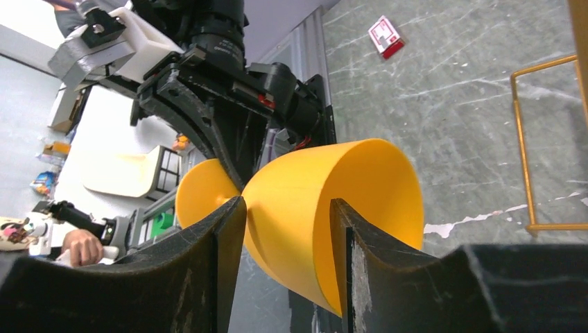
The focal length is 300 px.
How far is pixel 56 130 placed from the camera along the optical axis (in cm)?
252.8

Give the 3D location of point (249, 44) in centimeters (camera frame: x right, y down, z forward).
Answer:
(-12.3, -29.7, 73.6)

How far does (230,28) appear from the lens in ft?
0.879

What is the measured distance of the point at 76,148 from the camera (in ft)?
7.747

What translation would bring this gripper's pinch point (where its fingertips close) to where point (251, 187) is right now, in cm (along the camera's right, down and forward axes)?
(-2.0, -0.6, 1.5)

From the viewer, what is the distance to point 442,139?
36.9 centimetres

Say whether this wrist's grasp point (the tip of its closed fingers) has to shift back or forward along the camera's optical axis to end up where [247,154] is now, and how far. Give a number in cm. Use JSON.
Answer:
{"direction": "forward", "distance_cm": 11.9}

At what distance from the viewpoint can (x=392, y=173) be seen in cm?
15.6

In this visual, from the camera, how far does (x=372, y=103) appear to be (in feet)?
1.538

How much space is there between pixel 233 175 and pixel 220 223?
6.22 inches

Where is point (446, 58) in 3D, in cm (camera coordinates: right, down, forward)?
(19.7, -14.3, 40.1)

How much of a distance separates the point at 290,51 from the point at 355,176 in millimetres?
607

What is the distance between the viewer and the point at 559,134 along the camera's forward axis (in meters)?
0.287

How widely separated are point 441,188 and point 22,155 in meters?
3.042

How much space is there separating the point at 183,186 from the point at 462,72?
357mm

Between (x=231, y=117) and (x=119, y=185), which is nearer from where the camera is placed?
(x=231, y=117)

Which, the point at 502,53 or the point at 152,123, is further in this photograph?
the point at 152,123

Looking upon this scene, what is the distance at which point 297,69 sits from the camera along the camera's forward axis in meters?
0.644

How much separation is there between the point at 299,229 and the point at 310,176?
0.080 feet

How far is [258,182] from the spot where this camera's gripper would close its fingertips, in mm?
22

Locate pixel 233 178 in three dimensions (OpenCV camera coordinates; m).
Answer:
(-0.057, 0.012, 0.260)

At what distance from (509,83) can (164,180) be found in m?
2.496

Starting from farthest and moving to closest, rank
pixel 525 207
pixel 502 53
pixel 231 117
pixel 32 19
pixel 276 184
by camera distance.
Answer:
pixel 32 19, pixel 502 53, pixel 525 207, pixel 231 117, pixel 276 184

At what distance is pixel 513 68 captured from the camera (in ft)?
1.105

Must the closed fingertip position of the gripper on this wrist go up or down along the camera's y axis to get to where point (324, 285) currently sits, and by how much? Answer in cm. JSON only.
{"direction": "down", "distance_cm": 3.0}

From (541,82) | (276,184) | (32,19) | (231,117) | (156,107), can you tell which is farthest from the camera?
(32,19)

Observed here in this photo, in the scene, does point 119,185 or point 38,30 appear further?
point 38,30
